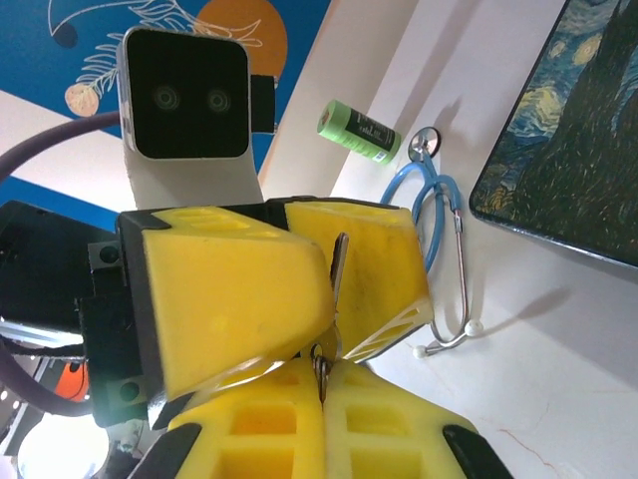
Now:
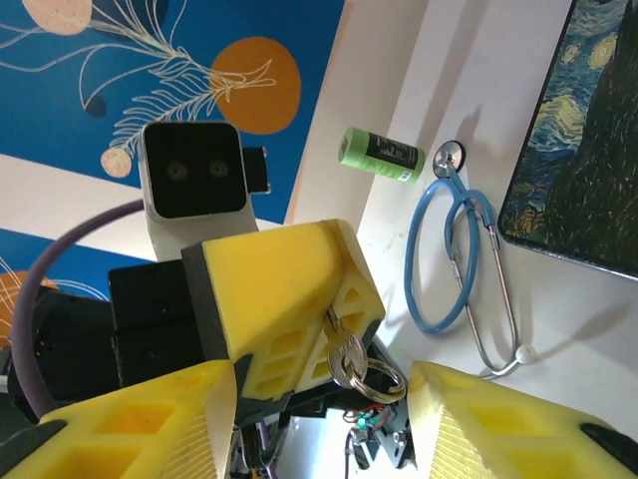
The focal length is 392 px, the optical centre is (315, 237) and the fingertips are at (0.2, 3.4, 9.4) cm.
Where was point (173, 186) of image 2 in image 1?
[160, 117]
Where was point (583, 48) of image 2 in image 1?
[570, 45]
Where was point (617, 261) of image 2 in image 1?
[573, 237]
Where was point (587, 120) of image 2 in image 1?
[564, 110]
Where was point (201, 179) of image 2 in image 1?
[196, 111]
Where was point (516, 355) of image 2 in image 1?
[465, 328]
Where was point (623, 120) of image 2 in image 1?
[596, 113]
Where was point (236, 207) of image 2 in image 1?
[235, 152]
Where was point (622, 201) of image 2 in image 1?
[585, 184]
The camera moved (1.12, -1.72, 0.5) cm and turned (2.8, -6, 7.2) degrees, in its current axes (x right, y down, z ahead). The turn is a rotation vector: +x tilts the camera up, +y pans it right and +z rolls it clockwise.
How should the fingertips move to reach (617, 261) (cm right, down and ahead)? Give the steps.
Match in image 1: (573, 237)
Lens distortion: small
Without the rotation = (573, 237) rotated by (-2.8, 6, -7.2) degrees = (635, 219)
Parallax in y = 219 - 261 = -42 px
Pixels from centre = 219 - 237 = -18 px
Depth = (focal length * move down - pixels from centre * move ahead) / parallax = (392 * (-1.72) - (-18) * 0.5) / (-42) = (-674.24 - (-9)) / (-42) = -665.24 / (-42) = 15.8 cm
Right of the camera = (x - centre x) * depth / focal length = (617 - 315) * 15.8 / 392 = 12.2 cm
Down from the camera = (y - centre y) * depth / focal length = (261 - 237) * 15.8 / 392 = 1.0 cm
Offset = (right, down, depth) - fingertips = (12.2, 1.0, 15.8) - (0.2, 3.4, 9.4) = (12.0, -2.4, 6.4) cm
Between the fingers? no
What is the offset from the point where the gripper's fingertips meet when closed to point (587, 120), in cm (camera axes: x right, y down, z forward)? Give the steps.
Match in image 1: (564, 110)
Lens distortion: small
Without the rotation = (564, 110) rotated by (-2.8, 6, -7.2) degrees = (602, 88)
Parallax in y = 88 - 120 = -32 px
Pixels from centre = 88 - 237 = -149 px
Depth = (focal length * move down - pixels from centre * move ahead) / parallax = (392 * (-1.72) - (-149) * 0.5) / (-32) = (-674.24 - (-74.5)) / (-32) = -599.74 / (-32) = 18.7 cm
Right of the camera ~ 13.1 cm
Down from the camera ~ -5.7 cm
Offset = (right, down, depth) - fingertips = (13.1, -5.7, 18.7) - (0.2, 3.4, 9.4) = (12.9, -9.1, 9.3) cm
Between the fingers? no
